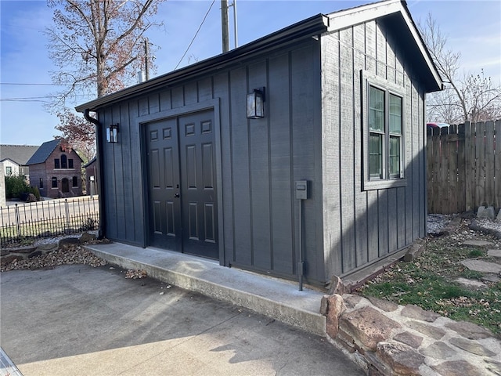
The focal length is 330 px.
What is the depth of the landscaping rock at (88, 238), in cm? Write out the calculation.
Edges: (79, 240), (95, 234)
Real span ≈ 32.8 cm
Span in the image = sqrt((95 - 79)^2 + (240 - 234)^2) = 17 px
Depth = focal length * real span / span in the image = 330 * 32.8 / 17 = 636.7 cm
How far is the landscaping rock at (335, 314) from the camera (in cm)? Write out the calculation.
Edges: (337, 294), (333, 339)
Real span ≈ 36.7 cm
Span in the image = sqrt((337 - 333)^2 + (339 - 294)^2) = 45 px
Depth = focal length * real span / span in the image = 330 * 36.7 / 45 = 269.1 cm
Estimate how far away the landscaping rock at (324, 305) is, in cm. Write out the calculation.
Edges: (325, 294), (323, 315)
Real span ≈ 17.3 cm
Span in the image = sqrt((325 - 323)^2 + (315 - 294)^2) = 21 px
Depth = focal length * real span / span in the image = 330 * 17.3 / 21 = 271.9 cm
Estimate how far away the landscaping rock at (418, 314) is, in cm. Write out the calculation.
Edges: (402, 309), (437, 318)
Real span ≈ 29.3 cm
Span in the image = sqrt((437 - 402)^2 + (318 - 309)^2) = 36 px
Depth = focal length * real span / span in the image = 330 * 29.3 / 36 = 268.6 cm
